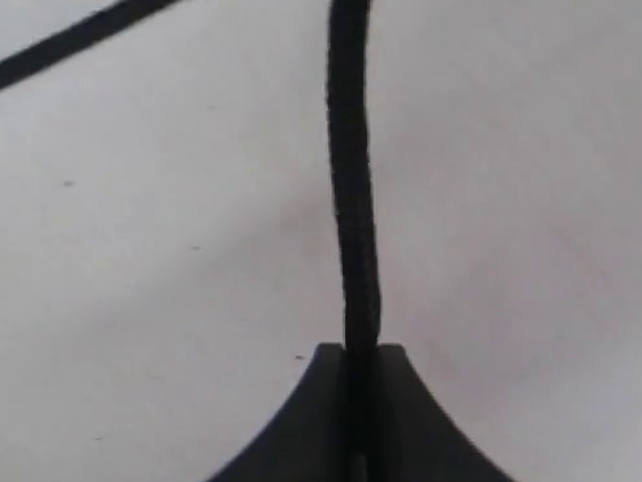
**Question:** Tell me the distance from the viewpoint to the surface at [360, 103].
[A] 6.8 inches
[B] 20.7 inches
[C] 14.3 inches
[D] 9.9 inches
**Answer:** A

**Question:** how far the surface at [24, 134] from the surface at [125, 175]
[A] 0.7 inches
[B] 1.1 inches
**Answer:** B

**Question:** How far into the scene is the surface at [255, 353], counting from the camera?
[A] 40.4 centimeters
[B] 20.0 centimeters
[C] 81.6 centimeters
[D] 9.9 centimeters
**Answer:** B

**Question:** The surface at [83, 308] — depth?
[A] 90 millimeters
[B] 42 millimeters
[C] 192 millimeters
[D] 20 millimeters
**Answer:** C

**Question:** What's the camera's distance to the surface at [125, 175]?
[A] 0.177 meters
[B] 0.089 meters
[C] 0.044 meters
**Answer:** A

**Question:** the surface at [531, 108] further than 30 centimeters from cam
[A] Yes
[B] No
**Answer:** B

